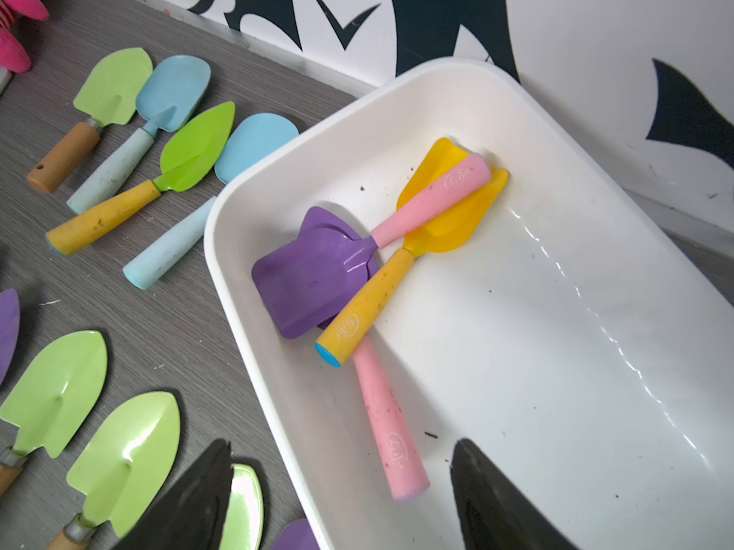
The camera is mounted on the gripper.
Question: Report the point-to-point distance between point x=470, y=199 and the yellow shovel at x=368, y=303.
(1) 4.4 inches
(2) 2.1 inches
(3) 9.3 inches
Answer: 1

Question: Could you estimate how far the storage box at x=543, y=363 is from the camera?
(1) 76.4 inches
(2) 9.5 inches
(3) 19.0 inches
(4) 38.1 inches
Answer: 2

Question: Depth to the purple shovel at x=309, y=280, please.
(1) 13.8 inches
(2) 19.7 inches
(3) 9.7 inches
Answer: 3

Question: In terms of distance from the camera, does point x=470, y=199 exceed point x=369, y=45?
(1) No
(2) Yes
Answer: 1

